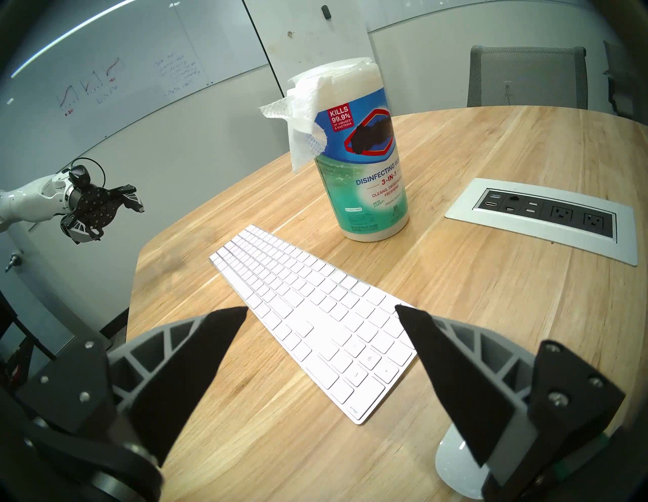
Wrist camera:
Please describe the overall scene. The scene is a room with a light wooden table, on which a white keyboard and a canister of disinfecting wipes rest near a recessed outlet panel. Two dark gripper fingers extend into the foreground, and another robotic arm is visible at the left. A whiteboard with writing and a grey chair appear in the background.
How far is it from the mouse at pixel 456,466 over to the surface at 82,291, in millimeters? Around 2359 mm.
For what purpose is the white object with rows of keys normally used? Typing on a computer.
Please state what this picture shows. The picture shows a robot gripper's view of a wooden table holding a white keyboard, a container of disinfecting wipes and a built-in power outlet panel.
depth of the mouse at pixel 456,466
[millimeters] Around 132 mm.
